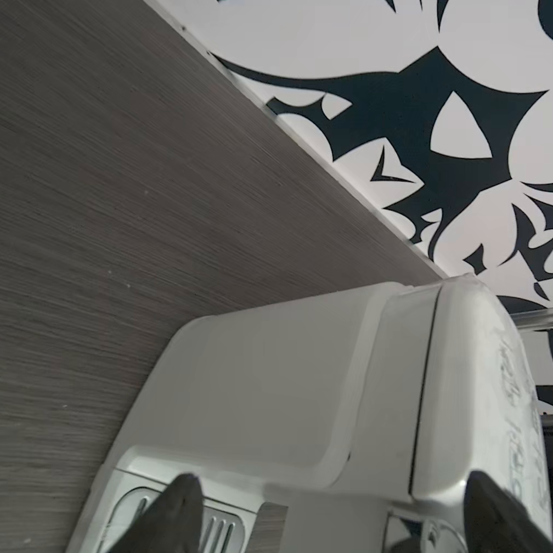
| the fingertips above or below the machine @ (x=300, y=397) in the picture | below |
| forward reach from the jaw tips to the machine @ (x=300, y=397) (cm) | 6.5 |
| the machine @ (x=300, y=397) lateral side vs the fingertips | left |
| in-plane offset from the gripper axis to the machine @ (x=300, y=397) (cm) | left: 1.1 / down: 2.8 |
